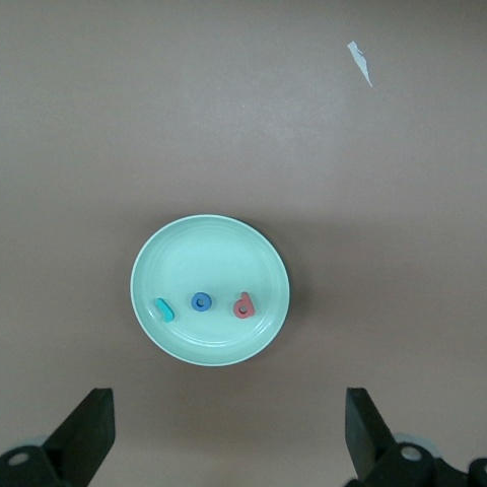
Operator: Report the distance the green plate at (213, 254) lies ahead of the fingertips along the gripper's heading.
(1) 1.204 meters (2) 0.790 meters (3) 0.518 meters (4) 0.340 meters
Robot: 4
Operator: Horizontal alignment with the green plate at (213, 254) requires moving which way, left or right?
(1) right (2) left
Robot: 2
